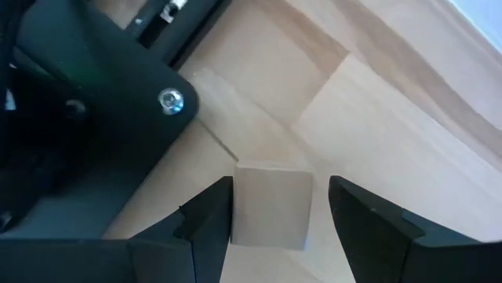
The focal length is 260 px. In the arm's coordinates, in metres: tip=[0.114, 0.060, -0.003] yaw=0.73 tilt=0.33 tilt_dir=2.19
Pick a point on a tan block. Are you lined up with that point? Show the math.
Tan block: at (272, 185)
Going straight down, the gripper lands at: (276, 188)
Error right in the image ≈ -0.004 m
Error up in the image ≈ 0.003 m
Image right, in the arm's axes = (cos(yaw), sin(yaw)) = (cos(0.73), sin(0.73)) = (0.745, 0.667)
Image up, in the arm's axes = (-sin(yaw), cos(yaw)) = (-0.667, 0.745)
Move = error right · image right + error up · image up = -0.004 · (0.745, 0.667) + 0.003 · (-0.667, 0.745) = (-0.005, 0.000) m
New position = tip + move = (0.114, 0.060) + (-0.005, 0.000) = (0.109, 0.060) m
Distance to move = √((-0.005)² + 0.000²) = 0.005 m
Lined up (within 0.02 m)? 0.005 < 0.02, so yes
